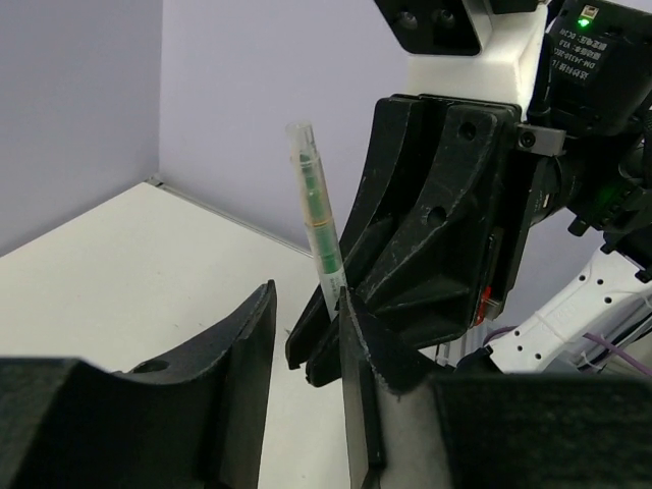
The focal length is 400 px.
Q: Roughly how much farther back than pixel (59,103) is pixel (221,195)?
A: 28.0 centimeters.
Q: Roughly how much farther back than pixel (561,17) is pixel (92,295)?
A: 42.1 centimeters.
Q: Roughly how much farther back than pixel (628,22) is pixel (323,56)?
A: 50.9 centimeters.
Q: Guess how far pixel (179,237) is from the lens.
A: 76.6 centimeters.
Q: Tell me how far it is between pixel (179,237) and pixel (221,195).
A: 17.5 centimeters.
